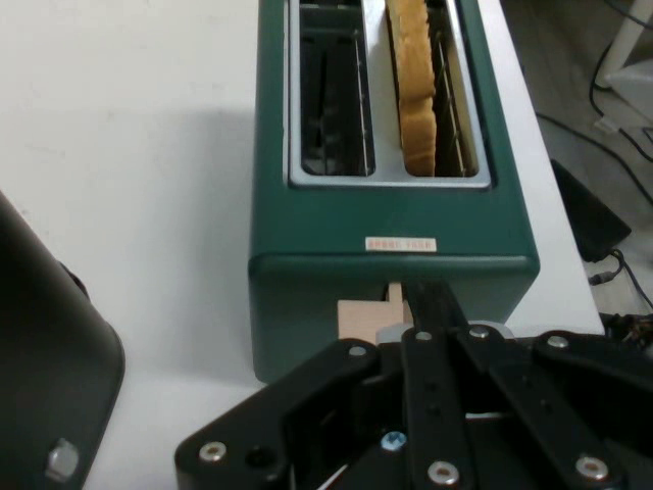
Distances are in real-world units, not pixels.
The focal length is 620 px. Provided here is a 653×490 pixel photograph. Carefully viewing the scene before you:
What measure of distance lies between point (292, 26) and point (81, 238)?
0.213m

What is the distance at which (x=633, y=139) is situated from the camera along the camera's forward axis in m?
1.290

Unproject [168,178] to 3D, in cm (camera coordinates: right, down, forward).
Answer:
(-11.9, -5.0, 46.4)

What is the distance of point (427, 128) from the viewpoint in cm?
27.7

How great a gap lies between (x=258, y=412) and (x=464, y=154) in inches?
8.31

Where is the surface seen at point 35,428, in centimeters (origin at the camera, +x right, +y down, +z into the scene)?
(-12.9, 8.2, 27.6)

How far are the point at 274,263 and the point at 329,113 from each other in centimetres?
17.9

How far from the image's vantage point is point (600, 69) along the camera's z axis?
133.6 cm

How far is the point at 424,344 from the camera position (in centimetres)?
14.1

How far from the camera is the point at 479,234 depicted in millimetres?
266

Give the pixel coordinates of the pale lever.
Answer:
[369, 317]

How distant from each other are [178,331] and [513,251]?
0.228 metres

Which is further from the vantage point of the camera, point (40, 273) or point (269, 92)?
point (269, 92)

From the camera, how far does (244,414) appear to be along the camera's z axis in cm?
12.1

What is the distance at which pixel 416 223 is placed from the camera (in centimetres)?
26.7

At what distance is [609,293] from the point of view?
42.40 inches

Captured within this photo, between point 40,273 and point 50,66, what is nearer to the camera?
point 40,273

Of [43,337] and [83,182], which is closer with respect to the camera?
[43,337]
